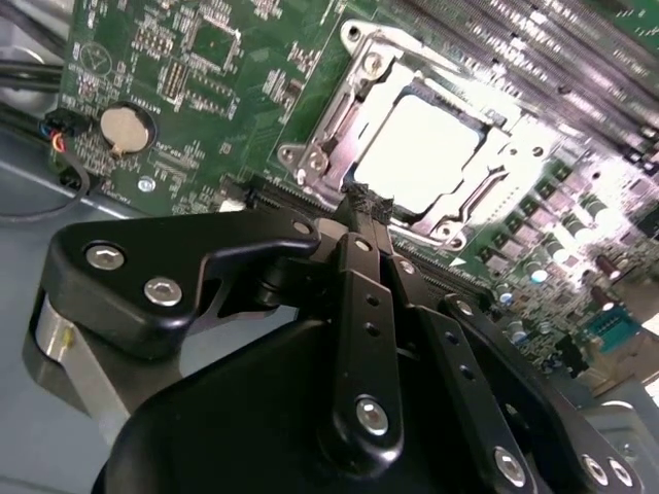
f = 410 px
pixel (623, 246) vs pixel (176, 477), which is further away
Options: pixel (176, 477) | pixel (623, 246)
pixel (623, 246)

